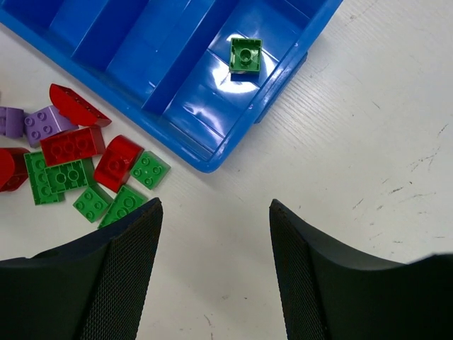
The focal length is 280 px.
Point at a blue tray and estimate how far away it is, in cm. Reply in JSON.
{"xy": [153, 57], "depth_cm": 30.8}
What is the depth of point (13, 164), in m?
0.309
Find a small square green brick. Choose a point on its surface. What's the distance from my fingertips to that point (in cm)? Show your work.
Where the fingertips would meet: pixel (214, 205), depth ≈ 14.9 cm
Small square green brick: pixel (95, 201), depth ≈ 31.9 cm
Ahead = object depth - fingertip depth = 31.9 - 14.9 = 17.0 cm
Right of the fingertips ≈ -14.6 cm
Down from the fingertips ≈ 1.5 cm
Total distance = sqrt(ahead^2 + right^2 + down^2) = sqrt(17.0^2 + (-14.6)^2 + 1.5^2) = 22.5 cm
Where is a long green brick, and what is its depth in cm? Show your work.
Pixel: (43, 196)
Edges: (38, 151), (50, 202)
Size in pixels = sqrt((50 - 38)^2 + (202 - 151)^2) = 52 px
Actual size ≈ 6.3 cm
Distance = focal length * actual size / size in pixels = 280 * 6.3 / 52 = 33.9 cm
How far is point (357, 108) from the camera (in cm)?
30.2
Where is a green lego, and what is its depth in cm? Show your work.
Pixel: (150, 169)
Edges: (137, 160), (161, 179)
Size in pixels = sqrt((161 - 137)^2 + (179 - 160)^2) = 31 px
Actual size ≈ 3.4 cm
Distance = focal length * actual size / size in pixels = 280 * 3.4 / 31 = 30.7 cm
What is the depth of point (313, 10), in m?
0.278
